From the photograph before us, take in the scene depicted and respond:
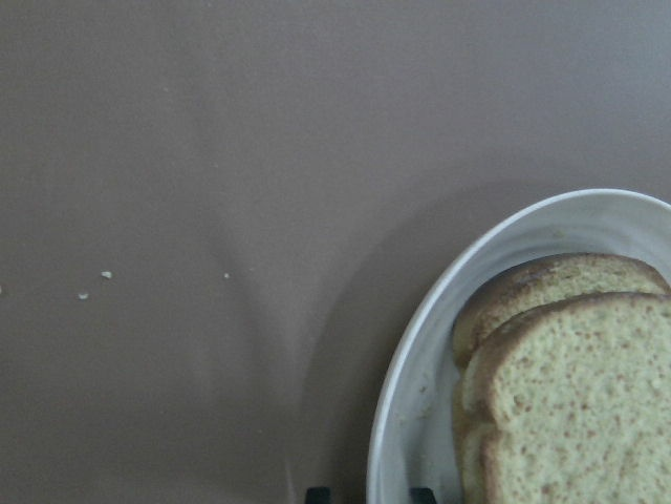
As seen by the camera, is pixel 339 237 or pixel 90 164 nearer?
pixel 90 164

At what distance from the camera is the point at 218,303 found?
0.509ft

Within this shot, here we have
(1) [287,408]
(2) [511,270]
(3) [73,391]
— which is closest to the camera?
(3) [73,391]

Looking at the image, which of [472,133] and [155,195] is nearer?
[155,195]

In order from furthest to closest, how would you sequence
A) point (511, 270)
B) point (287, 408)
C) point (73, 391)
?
1. point (511, 270)
2. point (287, 408)
3. point (73, 391)

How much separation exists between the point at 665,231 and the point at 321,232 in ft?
0.47

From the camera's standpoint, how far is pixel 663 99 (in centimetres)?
23.2

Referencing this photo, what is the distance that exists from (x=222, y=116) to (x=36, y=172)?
57 mm

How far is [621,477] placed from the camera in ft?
0.50

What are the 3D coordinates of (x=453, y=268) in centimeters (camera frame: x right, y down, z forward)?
(3.8, 0.5, 15.8)

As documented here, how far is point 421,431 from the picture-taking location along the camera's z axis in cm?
17.2

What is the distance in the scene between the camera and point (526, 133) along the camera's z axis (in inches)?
7.95

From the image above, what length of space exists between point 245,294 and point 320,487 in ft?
0.23

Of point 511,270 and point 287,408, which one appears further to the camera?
point 511,270

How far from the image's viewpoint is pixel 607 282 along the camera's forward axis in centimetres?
18.5

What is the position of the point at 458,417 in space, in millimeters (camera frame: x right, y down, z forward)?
(42, 56, 166)

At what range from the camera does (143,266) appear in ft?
0.49

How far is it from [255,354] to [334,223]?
0.05m

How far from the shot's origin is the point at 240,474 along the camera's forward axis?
154 mm

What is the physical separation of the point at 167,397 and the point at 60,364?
1.23 inches

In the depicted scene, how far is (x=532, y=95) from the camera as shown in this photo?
0.20 m

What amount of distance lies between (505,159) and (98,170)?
0.15 meters

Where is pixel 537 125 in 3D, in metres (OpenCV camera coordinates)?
(0.085, -0.054, 0.204)
